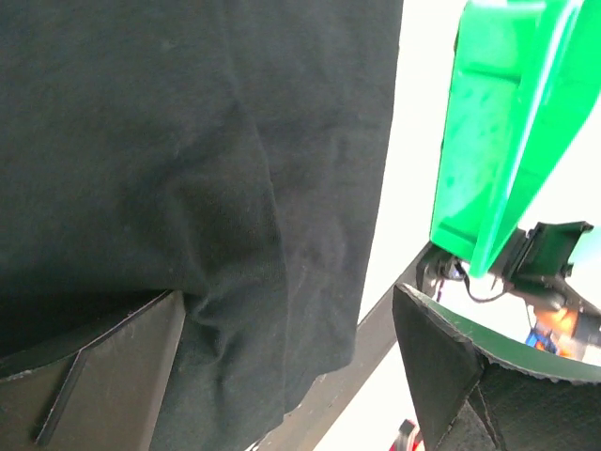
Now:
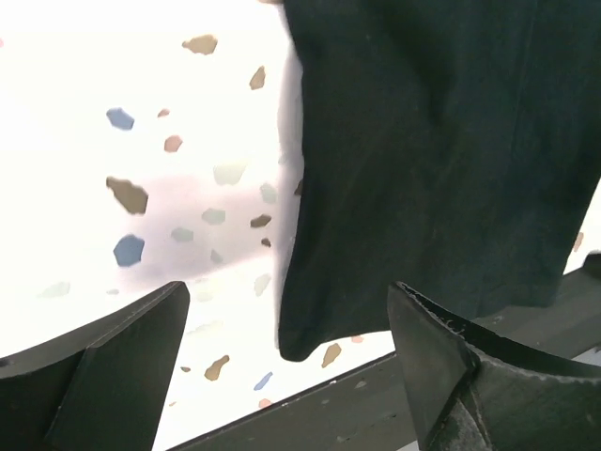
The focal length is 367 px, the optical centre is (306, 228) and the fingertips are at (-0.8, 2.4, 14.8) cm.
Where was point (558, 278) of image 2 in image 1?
[352, 341]
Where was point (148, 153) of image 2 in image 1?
out of view
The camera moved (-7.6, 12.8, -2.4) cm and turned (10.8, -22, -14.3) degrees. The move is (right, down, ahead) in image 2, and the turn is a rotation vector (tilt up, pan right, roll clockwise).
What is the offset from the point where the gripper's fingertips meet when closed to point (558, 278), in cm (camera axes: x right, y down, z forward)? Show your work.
Match in image 1: (352, 341)
Lens distortion: small
Without the rotation = (352, 341) rotated by (-10.8, 22, 14.3) degrees = (473, 473)
Parallax in y = 473 - 278 = 195 px
Pixels from centre = 473 - 228 = 245 px
Depth = (focal length * move down - pixels from centre * move ahead) / parallax = (367 * 12.8 - 245 * (-2.4)) / 195 = (4697.6 - (-588)) / 195 = 5285.6 / 195 = 27.1 cm
Right of the camera: about 18.8 cm
Down from the camera: about 3.7 cm
From the fingertips = (right, down, depth) - fingertips = (18.8, 3.7, 27.1) - (-0.8, 2.4, 14.8) = (19.6, 1.3, 12.3) cm
Between the fingers? no
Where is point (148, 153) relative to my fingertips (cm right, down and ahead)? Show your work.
Match in image 1: out of view, so can't triangulate
Estimated depth: about 14.8 cm
Right of the camera = (x - centre x) * depth / focal length = (148 - 306) * 14.8 / 367 = -6.4 cm
Down from the camera = (y - centre y) * depth / focal length = (153 - 228) * 14.8 / 367 = -3.0 cm
From the fingertips = (right, down, depth) - fingertips = (-6.4, -3.0, 14.8) - (-0.8, 2.4, 14.8) = (-5.6, -5.4, 0.0) cm
Between the fingers? no
